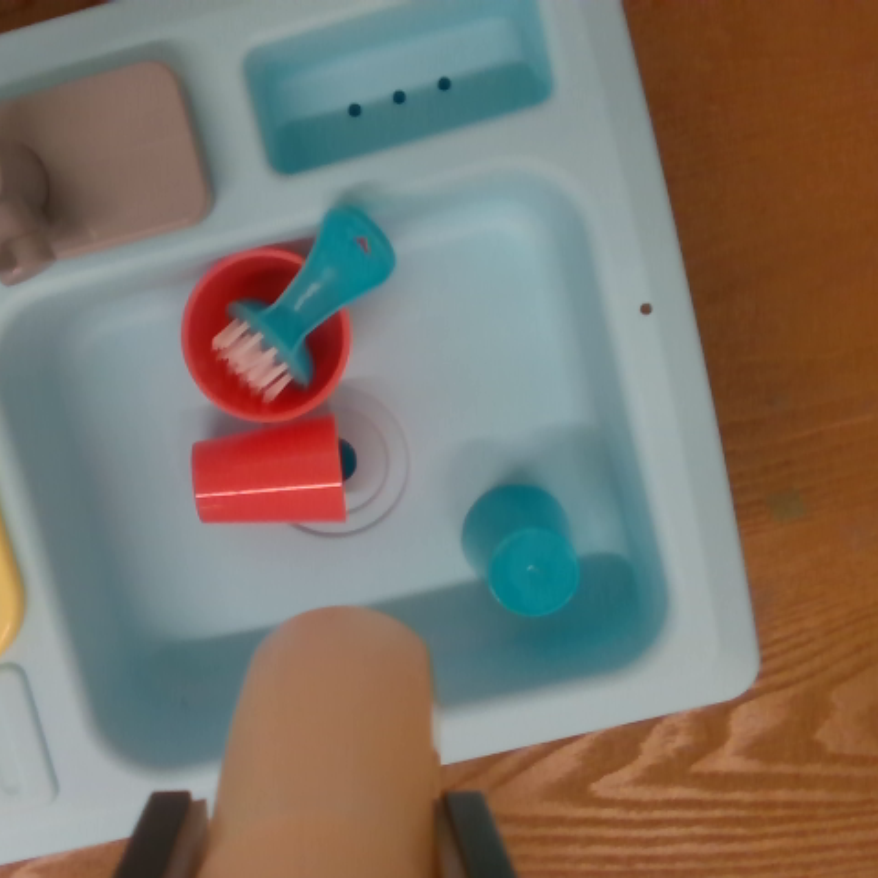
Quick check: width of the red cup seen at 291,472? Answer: About 3.3 cm
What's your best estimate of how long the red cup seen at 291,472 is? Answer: About 5.4 cm
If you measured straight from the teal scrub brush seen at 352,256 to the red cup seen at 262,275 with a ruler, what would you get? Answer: About 5.3 cm
